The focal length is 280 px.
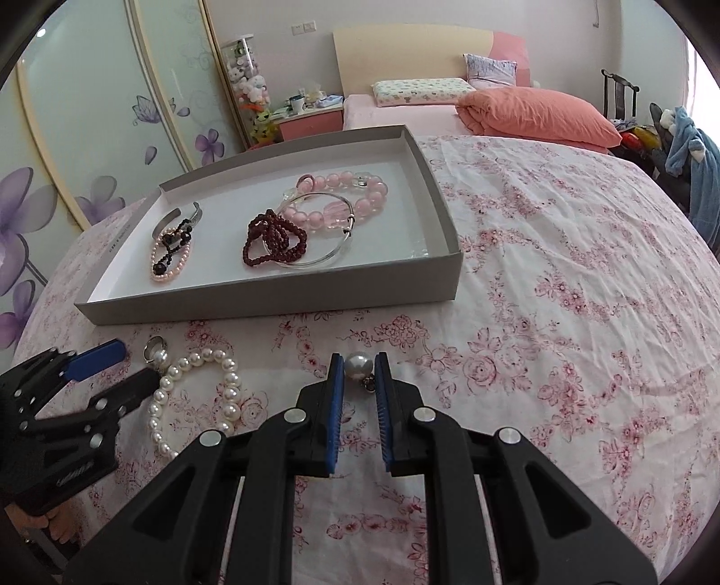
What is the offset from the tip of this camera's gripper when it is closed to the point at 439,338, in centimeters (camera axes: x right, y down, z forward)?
(3.9, -1.3, 0.6)

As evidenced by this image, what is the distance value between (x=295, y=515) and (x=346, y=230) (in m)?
0.17

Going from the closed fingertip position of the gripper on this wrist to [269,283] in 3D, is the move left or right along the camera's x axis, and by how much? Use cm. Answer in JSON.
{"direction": "left", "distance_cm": 4.5}

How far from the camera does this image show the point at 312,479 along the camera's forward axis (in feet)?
0.33

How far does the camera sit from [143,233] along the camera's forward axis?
0.857 ft

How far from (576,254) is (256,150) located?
12.86 inches

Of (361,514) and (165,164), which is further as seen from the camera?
(165,164)

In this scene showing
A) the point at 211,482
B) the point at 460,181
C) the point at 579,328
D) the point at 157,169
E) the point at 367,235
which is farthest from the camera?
the point at 157,169

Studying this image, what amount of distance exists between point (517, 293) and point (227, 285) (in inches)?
6.33

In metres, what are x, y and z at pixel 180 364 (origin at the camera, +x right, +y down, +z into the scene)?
(-0.110, 0.044, 0.140)

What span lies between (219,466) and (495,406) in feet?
0.37

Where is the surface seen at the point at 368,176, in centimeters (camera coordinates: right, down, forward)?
(0.8, -10.1, 22.8)

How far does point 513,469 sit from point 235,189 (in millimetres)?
330

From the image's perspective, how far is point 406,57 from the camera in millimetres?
1430

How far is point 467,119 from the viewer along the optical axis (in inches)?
42.66

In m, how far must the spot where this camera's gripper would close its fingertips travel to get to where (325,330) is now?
0.03

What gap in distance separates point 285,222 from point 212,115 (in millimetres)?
1978

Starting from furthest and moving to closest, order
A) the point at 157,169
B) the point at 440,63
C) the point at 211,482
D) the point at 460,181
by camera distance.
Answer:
the point at 440,63, the point at 157,169, the point at 460,181, the point at 211,482

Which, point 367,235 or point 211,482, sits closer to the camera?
point 211,482

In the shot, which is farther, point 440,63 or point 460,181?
point 440,63

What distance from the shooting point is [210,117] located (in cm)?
142.8

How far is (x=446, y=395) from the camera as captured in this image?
0.379 feet

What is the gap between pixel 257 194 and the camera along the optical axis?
25.7 centimetres

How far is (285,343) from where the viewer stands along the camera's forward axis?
14.6cm

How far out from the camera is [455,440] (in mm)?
64

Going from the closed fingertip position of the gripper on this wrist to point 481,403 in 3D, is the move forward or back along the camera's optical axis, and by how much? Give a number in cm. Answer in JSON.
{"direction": "back", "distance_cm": 1.9}

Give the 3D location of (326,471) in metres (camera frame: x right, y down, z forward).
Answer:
(-0.009, 0.048, 0.063)
